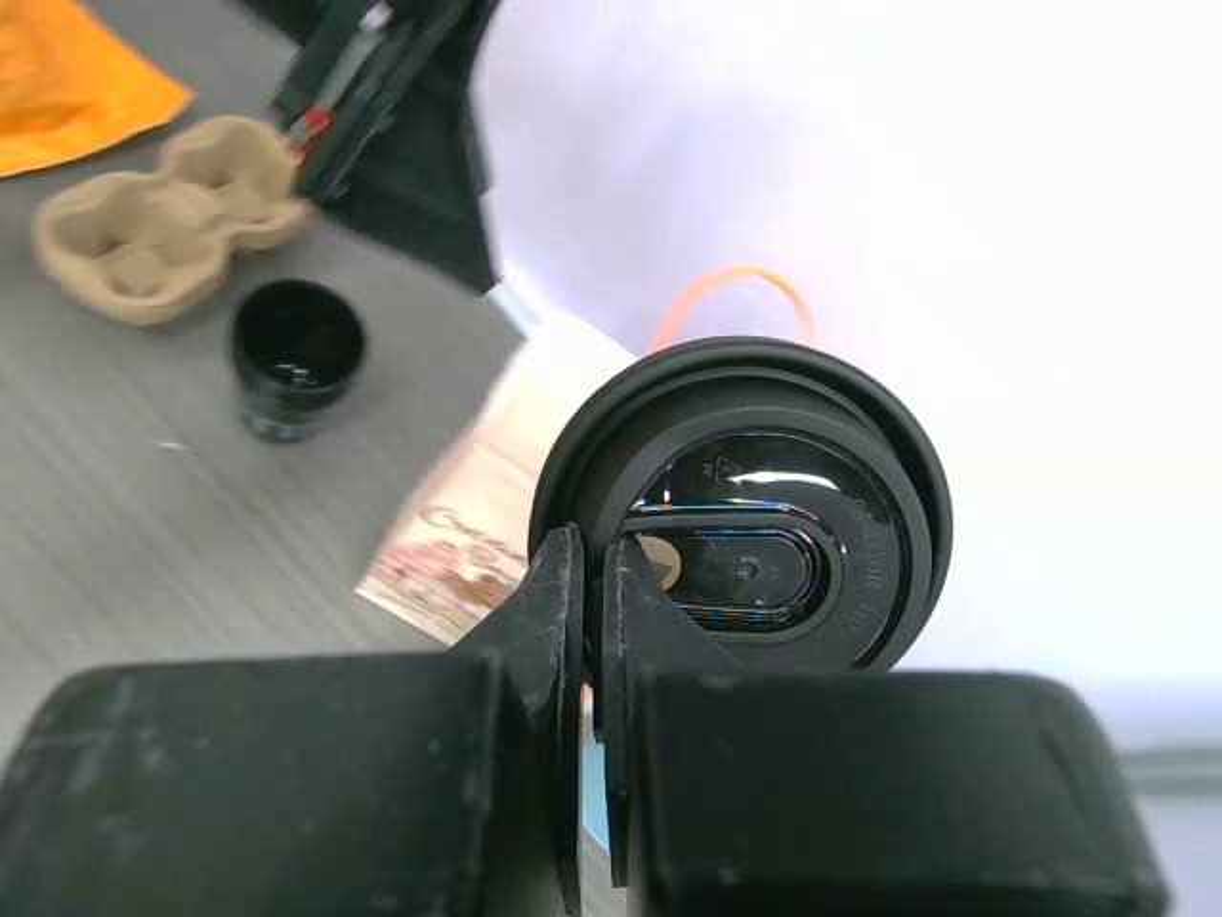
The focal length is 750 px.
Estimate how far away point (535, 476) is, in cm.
38.9
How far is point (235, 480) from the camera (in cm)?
56.9
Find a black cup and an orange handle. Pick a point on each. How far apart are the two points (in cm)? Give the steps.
Black cup: at (298, 339), depth ~ 56.9 cm
Orange handle: at (694, 295), depth ~ 65.6 cm
Difference in the image plane ~ 31.5 cm
Depth difference = 65.6 - 56.9 = 8.7 cm
Straight-line distance = sqrt(difference in the image plane**2 + depth difference**2) = sqrt(31.5**2 + 8.7**2) = 32.7 cm
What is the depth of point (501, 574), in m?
0.474
